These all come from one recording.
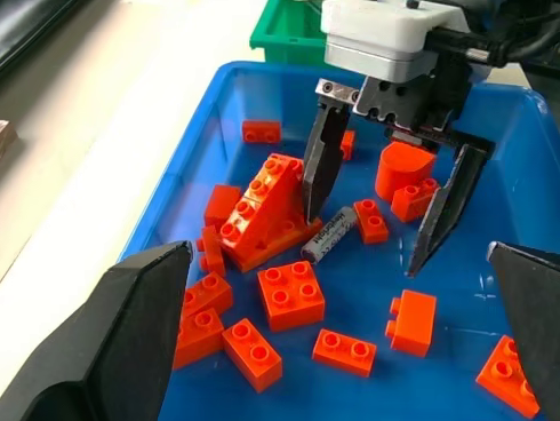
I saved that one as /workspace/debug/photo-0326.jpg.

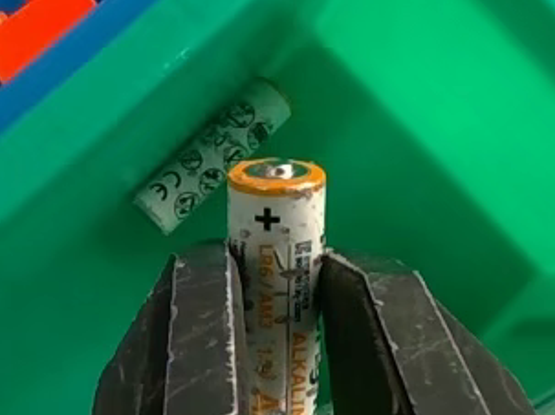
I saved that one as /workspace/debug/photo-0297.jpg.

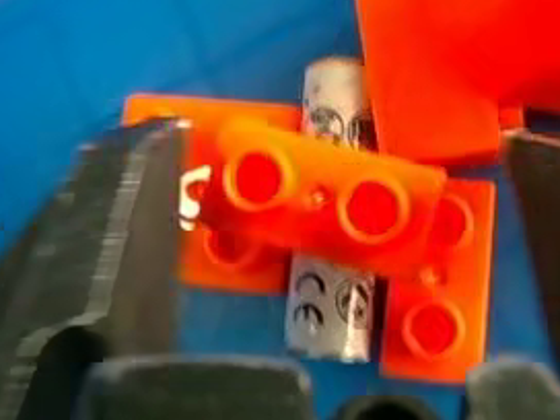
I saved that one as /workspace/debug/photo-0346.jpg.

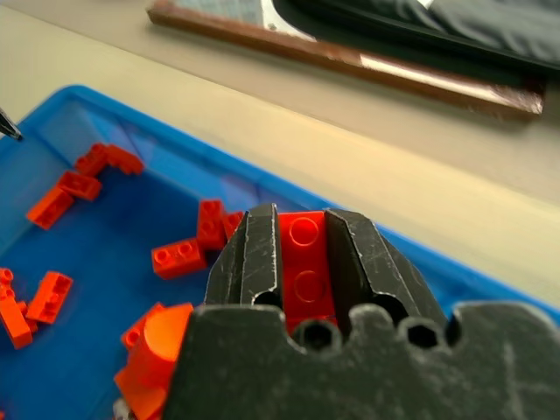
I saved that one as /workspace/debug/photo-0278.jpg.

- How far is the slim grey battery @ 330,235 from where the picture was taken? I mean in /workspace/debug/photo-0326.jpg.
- 10 inches, roughly.
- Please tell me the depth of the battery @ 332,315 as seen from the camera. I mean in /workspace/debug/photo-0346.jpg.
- Maybe 5 inches.
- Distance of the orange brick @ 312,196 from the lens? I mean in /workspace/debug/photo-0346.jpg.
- Roughly 5 inches from the viewpoint.
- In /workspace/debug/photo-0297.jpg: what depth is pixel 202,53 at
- Looks like 5 inches.
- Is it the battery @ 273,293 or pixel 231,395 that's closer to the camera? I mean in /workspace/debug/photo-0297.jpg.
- That's pixel 231,395.
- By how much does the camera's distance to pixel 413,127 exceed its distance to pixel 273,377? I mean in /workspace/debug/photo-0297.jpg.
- Close to 4 inches.
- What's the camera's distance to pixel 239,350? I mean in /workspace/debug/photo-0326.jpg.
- Somewhere near 8 inches.
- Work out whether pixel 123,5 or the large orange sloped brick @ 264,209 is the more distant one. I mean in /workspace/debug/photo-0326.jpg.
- Pixel 123,5 sits farther back.
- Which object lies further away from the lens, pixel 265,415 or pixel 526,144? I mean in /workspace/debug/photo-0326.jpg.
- That's pixel 526,144.
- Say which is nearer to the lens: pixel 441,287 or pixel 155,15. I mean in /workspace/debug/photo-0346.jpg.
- Pixel 441,287, it seems.
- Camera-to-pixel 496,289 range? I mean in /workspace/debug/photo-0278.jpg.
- Roughly 6 inches.
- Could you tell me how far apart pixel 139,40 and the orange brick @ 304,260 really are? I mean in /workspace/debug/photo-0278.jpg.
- Estimated: 13 inches.
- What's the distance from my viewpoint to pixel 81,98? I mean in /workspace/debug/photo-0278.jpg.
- About 10 inches.
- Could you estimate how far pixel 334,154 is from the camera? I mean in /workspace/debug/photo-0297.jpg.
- Pixel 334,154 sits about 8 inches away.
